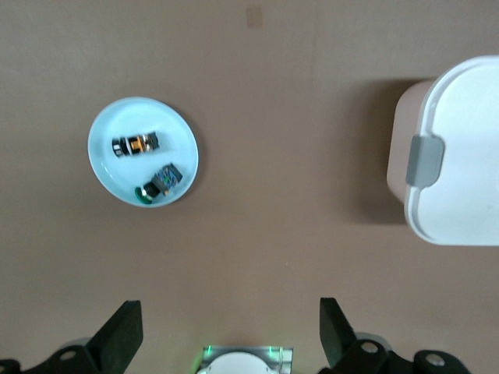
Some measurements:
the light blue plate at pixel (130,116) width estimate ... 7 inches
